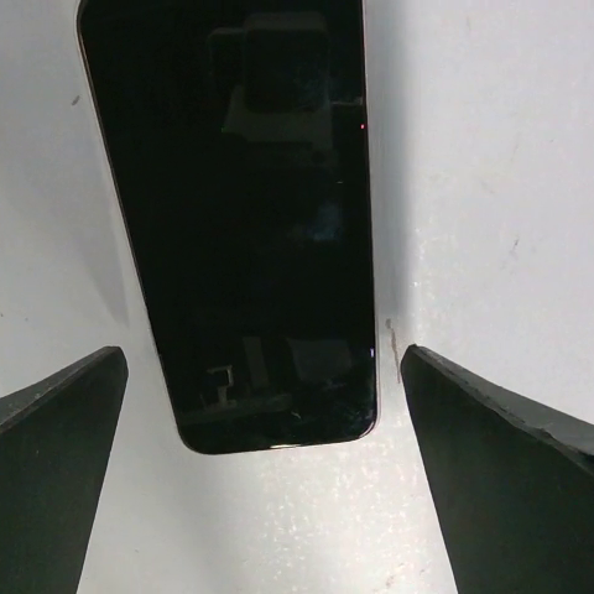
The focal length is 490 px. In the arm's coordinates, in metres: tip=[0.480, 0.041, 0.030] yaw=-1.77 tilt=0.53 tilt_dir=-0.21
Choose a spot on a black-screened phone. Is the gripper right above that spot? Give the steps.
Black-screened phone: at (236, 210)
Going straight down, the gripper lands at: (262, 350)
Gap right in the image ≈ -0.006 m
Gap up in the image ≈ 0.045 m
Image right, in the arm's axes = (cos(yaw), sin(yaw)) = (cos(-1.77), sin(-1.77)) = (-0.198, -0.980)
Image up, in the arm's axes = (-sin(yaw), cos(yaw)) = (0.980, -0.198)
Move = gap right · image right + gap up · image up = -0.006 · (-0.198, -0.980) + 0.045 · (0.980, -0.198) = (0.045, -0.003) m
Target = tip + move = (0.480, 0.041) + (0.045, -0.003) = (0.525, 0.038) m
Distance to move = √(0.045² + (-0.003)²) = 0.045 m
Lined up (within 0.02 m)? 0.045 ≥ 0.02, so no
